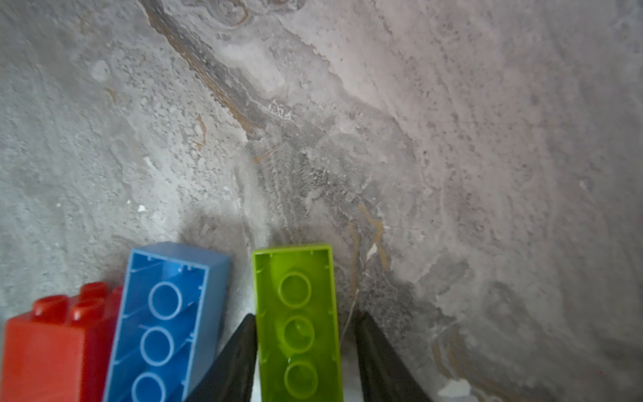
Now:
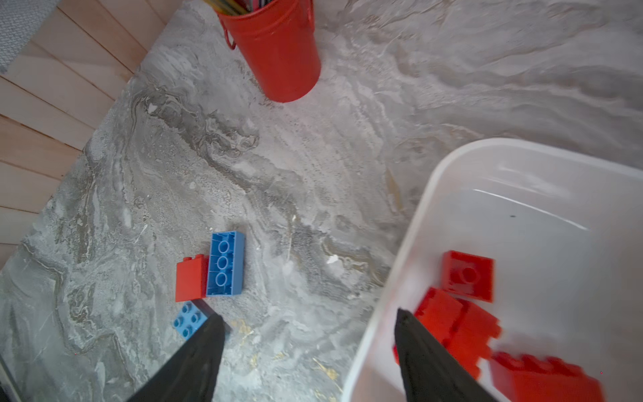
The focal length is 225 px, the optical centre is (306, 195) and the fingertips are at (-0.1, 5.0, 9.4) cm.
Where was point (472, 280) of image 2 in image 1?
out of view
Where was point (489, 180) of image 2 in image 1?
out of view
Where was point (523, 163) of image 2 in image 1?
out of view
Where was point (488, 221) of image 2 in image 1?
out of view
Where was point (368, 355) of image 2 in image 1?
out of view
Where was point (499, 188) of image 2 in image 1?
out of view
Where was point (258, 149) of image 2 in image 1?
[301, 20]
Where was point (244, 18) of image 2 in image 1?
out of view
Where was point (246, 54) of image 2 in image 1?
out of view
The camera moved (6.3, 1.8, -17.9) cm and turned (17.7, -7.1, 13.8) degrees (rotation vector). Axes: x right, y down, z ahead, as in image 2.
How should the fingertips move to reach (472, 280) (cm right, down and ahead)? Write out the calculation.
In image 1: out of view, so can't triangulate
Estimated depth ~ 18.2 cm
Right of the camera ~ 13.5 cm
Down from the camera ~ 6.4 cm
From the fingertips = (right, down, depth) - fingertips = (13.5, 6.4, 18.2) - (-0.1, 5.0, 9.4) = (13.6, 1.4, 8.8) cm
Would the fingertips close on that exact spot? no
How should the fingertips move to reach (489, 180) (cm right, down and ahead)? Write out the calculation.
In image 1: out of view, so can't triangulate
Estimated depth ~ 20.3 cm
Right of the camera = (x - centre x) * depth / focal length = (489 - 306) * 20.3 / 225 = 16.5 cm
Down from the camera = (y - centre y) * depth / focal length = (180 - 195) * 20.3 / 225 = -1.4 cm
From the fingertips = (right, down, depth) - fingertips = (16.5, -1.4, 20.3) - (-0.1, 5.0, 9.4) = (16.6, -6.4, 10.9) cm
Would the fingertips close on that exact spot? no
